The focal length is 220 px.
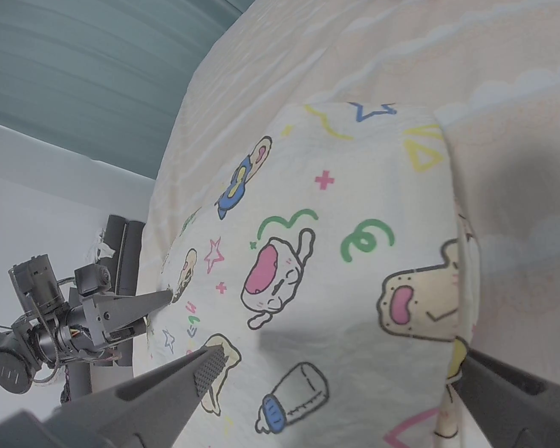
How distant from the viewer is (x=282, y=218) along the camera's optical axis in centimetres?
10.2

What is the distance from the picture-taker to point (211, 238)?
15.0 centimetres

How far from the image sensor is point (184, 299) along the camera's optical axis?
0.521 feet

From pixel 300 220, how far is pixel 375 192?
3.4 centimetres

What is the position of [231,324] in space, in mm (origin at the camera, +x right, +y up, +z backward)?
(-30, -57, -121)

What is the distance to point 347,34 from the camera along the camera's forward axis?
174 mm

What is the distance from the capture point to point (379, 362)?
0.06 metres

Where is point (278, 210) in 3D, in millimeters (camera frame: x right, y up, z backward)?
(-1, 6, -104)

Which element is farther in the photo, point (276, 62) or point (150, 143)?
point (150, 143)

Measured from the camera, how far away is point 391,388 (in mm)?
57

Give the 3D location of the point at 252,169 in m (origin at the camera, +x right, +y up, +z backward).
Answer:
(-0.016, 0.030, -0.123)

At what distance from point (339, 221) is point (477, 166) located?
0.231 feet

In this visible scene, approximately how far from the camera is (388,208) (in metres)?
0.07

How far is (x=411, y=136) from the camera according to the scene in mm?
75

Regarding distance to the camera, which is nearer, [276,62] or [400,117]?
[400,117]

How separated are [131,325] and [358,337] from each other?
0.24 metres

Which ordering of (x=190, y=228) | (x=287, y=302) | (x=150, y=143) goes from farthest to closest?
(x=150, y=143) > (x=190, y=228) > (x=287, y=302)

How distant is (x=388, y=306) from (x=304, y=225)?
0.05 metres

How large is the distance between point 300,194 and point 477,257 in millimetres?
81

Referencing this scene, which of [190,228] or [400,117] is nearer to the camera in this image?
[400,117]

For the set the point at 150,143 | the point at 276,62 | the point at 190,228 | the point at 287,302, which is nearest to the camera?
the point at 287,302

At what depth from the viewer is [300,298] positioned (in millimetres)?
95

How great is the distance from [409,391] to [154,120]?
6.538ft
